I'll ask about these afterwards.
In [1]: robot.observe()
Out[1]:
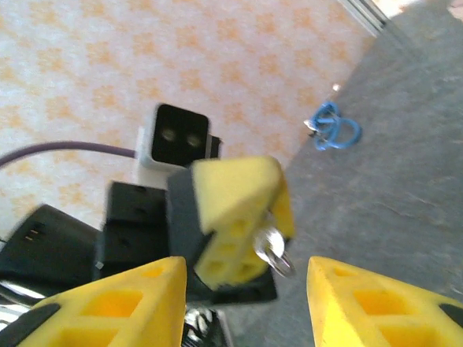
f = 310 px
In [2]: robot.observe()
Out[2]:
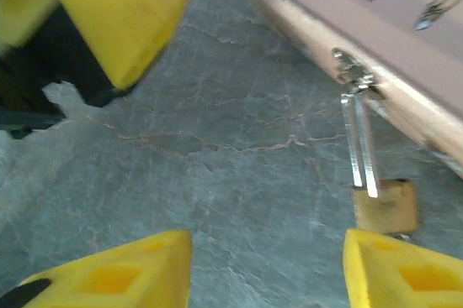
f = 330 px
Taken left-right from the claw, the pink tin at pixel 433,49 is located 2 in to the right.
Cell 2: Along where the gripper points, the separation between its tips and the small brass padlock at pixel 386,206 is 2 in.
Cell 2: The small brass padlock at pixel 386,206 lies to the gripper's right.
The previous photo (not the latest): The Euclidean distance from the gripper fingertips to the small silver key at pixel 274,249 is 2 in.
